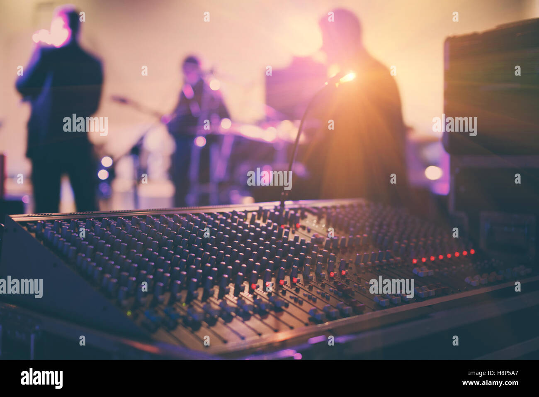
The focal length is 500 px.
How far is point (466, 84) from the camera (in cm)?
247.1
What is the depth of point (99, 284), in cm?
153.0
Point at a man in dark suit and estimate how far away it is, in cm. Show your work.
Position in the image: (55, 102)
Edge pixels: (57, 211), (63, 7)
Apparent size = √((63 - 57)² + (211 - 7)²) = 204 px
Real size ≈ 140.0 cm
Depth = focal length × real size / apparent size = 500 × 140.0 / 204 = 343.1 cm
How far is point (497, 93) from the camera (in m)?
2.43
